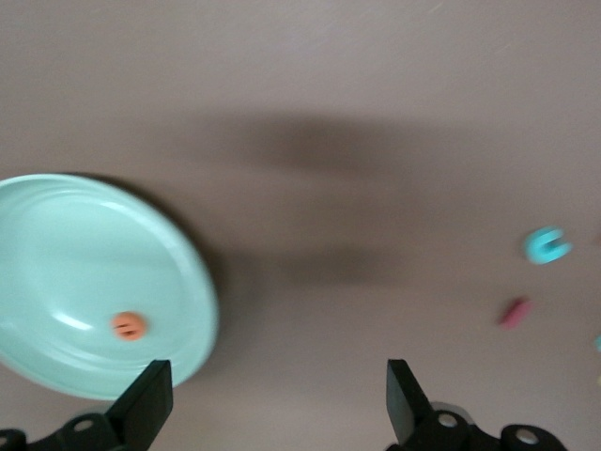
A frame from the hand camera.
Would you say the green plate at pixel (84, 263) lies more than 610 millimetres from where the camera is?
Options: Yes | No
No

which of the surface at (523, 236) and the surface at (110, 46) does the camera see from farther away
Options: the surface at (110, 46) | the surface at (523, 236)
the surface at (523, 236)

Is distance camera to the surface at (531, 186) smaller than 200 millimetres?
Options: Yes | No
No

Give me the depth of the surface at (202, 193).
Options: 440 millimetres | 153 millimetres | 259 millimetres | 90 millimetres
259 millimetres

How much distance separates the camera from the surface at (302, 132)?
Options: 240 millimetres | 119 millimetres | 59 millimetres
240 millimetres

